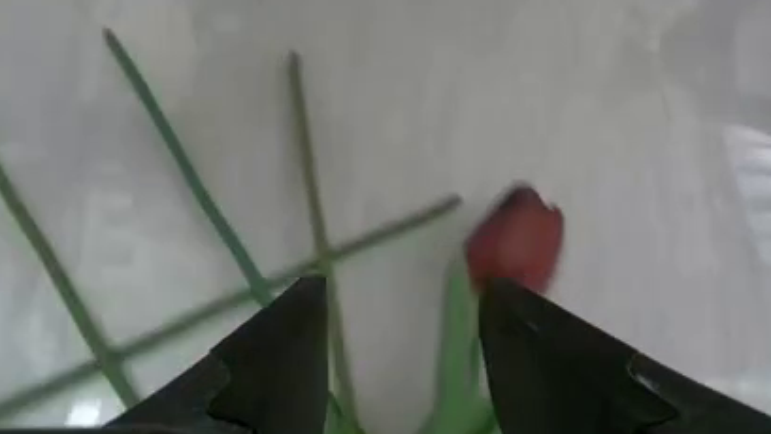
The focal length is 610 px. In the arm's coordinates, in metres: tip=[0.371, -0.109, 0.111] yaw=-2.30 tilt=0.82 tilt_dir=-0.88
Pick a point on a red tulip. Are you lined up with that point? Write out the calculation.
Red tulip: pixel (513, 238)
Going straight down, the gripper lands at: (328, 399)
Gap right in the picture ≈ 0.058 m
Gap up in the picture ≈ 0.048 m
Picture right, in the arm's axes = (cos(yaw), sin(yaw)) = (cos(-2.30), sin(-2.30)) = (-0.666, -0.746)
Picture up, in the arm's axes = (-sin(yaw), cos(yaw)) = (0.746, -0.666)
Move = gap right * picture right + gap up * picture up = 0.058 * (-0.666, -0.746) + 0.048 * (0.746, -0.666) = (-0.003, -0.075) m
Goal = tip + move = (0.371, -0.109) + (-0.003, -0.075) = (0.368, -0.184) m
Distance to move = sqrt((-0.003)^2 + (-0.075)^2) = 0.075 m
Lined up (within 0.02 m)? 0.075 >= 0.02, so no
